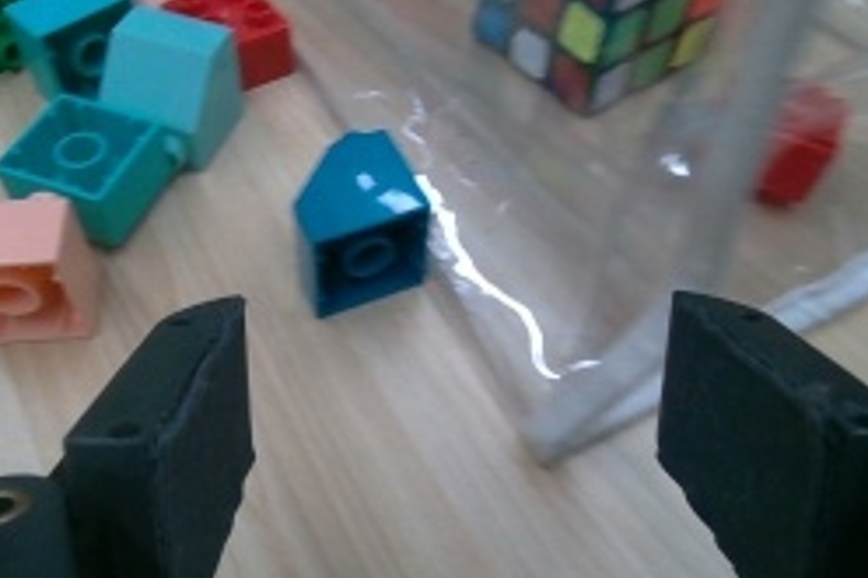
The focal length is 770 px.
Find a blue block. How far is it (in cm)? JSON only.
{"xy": [362, 211], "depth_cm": 18.0}
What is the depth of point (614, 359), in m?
0.163
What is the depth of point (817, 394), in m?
0.072
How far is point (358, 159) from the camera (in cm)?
19.0
